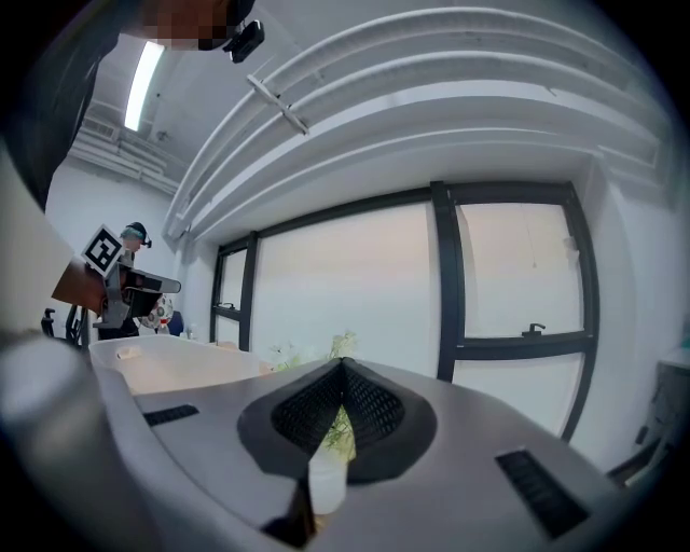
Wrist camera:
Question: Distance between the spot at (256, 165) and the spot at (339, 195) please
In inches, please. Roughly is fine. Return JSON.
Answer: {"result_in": 25}

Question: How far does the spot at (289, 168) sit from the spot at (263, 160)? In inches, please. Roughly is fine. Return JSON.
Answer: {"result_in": 7}

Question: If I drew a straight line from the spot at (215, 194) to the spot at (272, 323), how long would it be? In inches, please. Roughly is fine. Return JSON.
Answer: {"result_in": 49}

